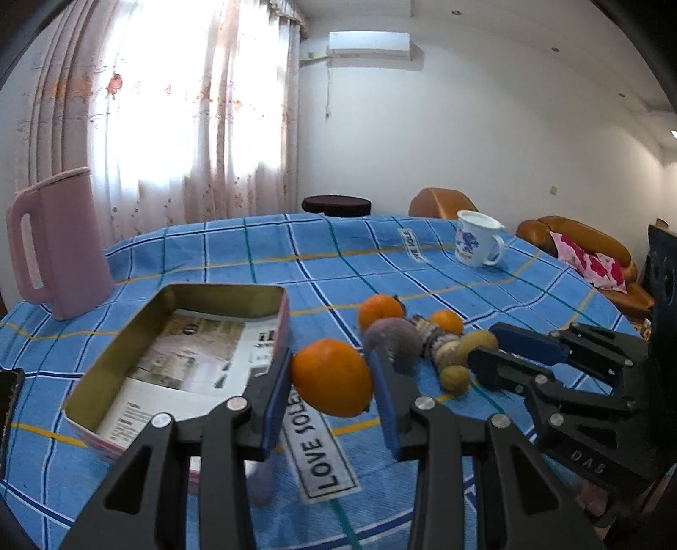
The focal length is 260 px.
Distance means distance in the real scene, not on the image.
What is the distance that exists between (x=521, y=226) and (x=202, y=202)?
2874mm

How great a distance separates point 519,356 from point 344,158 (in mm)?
2599

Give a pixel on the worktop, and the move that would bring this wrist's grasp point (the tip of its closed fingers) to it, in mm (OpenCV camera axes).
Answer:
(487,271), offset (314, -71, 321)

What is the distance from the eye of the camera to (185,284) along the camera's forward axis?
256 mm

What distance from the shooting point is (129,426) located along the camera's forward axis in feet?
0.441

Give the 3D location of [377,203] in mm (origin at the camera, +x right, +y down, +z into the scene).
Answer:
(465, -869, 2483)

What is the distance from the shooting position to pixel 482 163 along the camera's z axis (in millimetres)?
2058

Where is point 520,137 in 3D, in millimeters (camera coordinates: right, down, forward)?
(1974, -1589, 1802)

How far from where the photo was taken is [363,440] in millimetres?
157

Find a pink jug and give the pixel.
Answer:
(59, 246)

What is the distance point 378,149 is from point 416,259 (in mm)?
2232

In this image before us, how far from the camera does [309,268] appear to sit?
16.06 inches

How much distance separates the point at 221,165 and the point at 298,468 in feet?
5.319

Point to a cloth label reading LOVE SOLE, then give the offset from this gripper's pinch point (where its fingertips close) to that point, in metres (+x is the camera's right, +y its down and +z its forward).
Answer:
(322, 453), offset (-0.006, 0.074, 0.017)

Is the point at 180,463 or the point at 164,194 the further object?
the point at 164,194

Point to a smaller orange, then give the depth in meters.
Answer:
[447, 322], 0.248 meters

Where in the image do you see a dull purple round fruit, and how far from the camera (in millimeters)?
(392, 339), 202 millimeters

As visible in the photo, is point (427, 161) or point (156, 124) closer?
point (156, 124)

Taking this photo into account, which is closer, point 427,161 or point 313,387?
point 313,387

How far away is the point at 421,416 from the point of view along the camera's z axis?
7.1 centimetres

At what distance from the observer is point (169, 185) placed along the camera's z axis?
102.0 centimetres

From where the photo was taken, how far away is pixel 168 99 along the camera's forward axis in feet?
2.625
